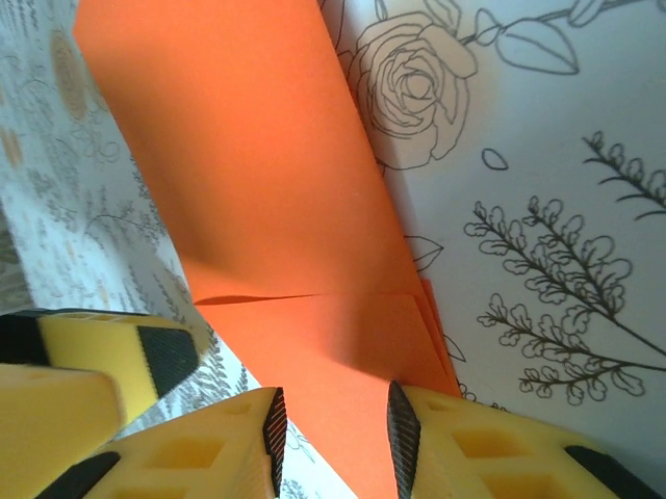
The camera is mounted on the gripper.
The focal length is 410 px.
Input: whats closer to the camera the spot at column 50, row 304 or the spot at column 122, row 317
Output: the spot at column 122, row 317
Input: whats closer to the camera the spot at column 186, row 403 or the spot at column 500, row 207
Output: the spot at column 500, row 207
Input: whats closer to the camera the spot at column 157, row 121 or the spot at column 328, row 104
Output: the spot at column 328, row 104
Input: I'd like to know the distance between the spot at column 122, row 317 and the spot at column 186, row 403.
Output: 6.3 cm
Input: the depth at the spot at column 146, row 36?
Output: 11.6 cm
